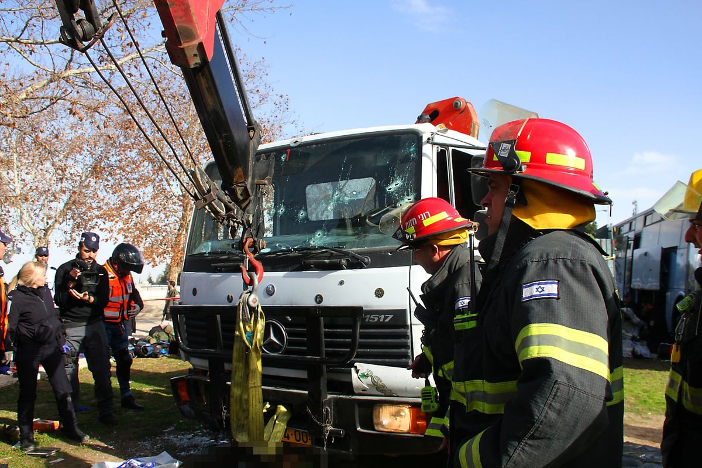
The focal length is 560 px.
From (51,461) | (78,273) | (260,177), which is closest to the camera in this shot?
(260,177)

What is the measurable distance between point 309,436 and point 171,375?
560 cm

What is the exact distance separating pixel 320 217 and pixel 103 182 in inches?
772

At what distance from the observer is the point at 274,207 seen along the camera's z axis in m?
4.48

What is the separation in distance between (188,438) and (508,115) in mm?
4116

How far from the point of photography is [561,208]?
5.42 feet

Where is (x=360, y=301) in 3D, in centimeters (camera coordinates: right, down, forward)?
(6, 44, 363)

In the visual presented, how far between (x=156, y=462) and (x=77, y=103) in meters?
8.84

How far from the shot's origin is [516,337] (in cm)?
140

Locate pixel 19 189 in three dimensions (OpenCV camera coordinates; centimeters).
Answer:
(-1289, -173, 2175)

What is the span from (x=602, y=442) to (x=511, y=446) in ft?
1.31

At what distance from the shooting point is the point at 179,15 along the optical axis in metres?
2.94

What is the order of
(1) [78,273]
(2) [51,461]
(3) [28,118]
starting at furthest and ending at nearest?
(3) [28,118] > (1) [78,273] > (2) [51,461]

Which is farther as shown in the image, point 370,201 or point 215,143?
point 370,201

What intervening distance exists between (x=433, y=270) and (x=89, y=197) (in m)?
22.0

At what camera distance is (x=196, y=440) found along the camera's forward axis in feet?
17.3

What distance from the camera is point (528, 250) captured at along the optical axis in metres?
1.51

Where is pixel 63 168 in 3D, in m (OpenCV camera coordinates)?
(-8.66, -1.96, 16.84)

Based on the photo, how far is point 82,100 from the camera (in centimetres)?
1142

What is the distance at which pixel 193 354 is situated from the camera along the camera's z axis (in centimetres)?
403

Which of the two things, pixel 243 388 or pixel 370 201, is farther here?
pixel 370 201

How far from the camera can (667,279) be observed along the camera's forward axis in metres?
12.1

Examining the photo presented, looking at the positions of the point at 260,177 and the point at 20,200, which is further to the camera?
the point at 20,200
